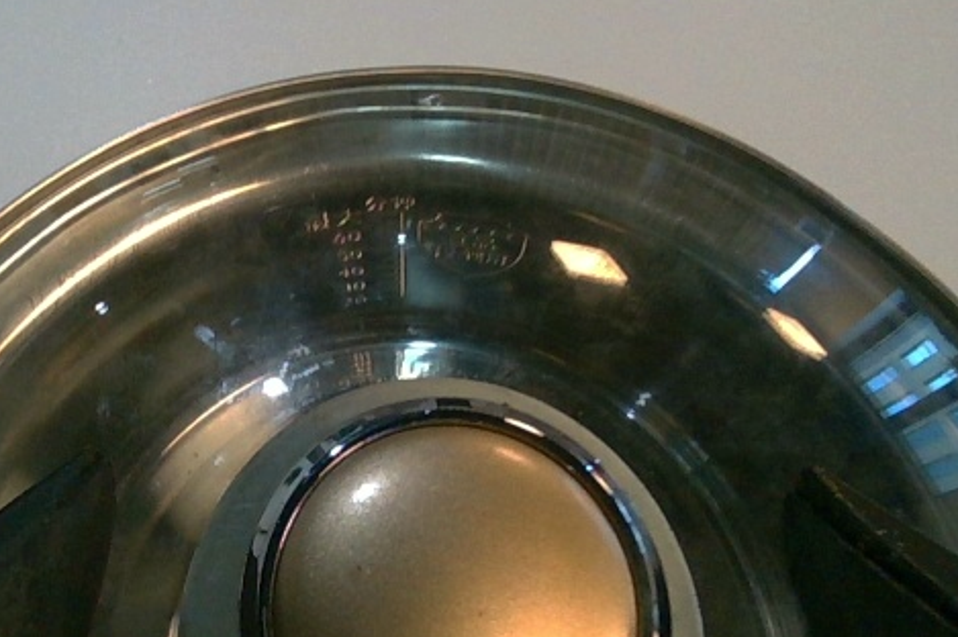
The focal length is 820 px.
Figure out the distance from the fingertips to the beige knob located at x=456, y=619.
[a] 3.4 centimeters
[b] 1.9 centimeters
b
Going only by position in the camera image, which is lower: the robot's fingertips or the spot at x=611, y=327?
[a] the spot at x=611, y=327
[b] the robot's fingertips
b
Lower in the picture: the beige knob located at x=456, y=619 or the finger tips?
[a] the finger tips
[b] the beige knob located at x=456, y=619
b
